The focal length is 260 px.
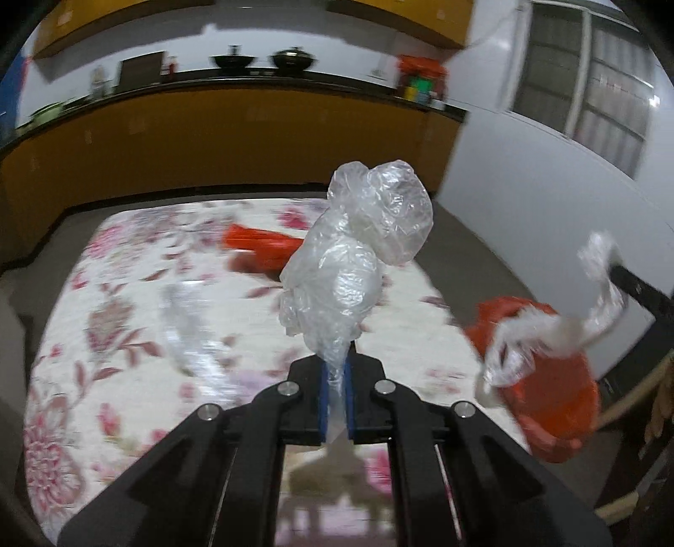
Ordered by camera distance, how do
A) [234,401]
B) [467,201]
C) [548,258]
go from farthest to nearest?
[467,201]
[548,258]
[234,401]

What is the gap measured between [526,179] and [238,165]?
185.5 centimetres

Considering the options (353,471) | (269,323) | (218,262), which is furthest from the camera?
(218,262)

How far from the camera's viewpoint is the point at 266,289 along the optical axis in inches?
12.03

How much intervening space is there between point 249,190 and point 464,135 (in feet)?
5.601

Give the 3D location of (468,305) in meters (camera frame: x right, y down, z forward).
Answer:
(0.644, 0.149, 1.130)

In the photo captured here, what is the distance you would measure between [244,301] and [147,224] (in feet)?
0.857

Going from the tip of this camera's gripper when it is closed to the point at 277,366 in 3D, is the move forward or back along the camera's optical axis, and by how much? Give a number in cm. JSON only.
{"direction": "forward", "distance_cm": 10.1}

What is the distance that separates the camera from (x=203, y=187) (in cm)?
145.3

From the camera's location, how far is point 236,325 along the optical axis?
0.257 metres

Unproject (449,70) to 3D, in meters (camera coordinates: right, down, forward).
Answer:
(1.018, -1.820, 1.594)

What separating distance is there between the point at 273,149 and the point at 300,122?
242 mm

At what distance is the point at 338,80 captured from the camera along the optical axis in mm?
1664

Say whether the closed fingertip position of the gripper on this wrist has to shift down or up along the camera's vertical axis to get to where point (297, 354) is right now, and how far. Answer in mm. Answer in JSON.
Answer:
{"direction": "down", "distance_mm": 44}

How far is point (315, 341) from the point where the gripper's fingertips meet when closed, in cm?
2.9

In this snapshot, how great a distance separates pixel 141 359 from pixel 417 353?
11.66 inches

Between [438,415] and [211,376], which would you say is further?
[211,376]

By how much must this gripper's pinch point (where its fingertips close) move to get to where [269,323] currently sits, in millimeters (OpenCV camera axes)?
(-71, 18, 138)

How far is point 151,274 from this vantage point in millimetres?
282

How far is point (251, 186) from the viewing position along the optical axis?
1587 millimetres

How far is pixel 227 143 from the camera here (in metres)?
1.322

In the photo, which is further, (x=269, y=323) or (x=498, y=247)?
(x=498, y=247)

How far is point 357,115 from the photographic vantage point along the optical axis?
144.9 cm

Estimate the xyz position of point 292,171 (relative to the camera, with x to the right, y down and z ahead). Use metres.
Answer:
(-0.285, -0.678, 1.592)

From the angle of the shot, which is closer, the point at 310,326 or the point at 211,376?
the point at 310,326

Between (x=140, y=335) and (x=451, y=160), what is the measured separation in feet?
7.473

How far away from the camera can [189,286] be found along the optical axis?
0.928 feet
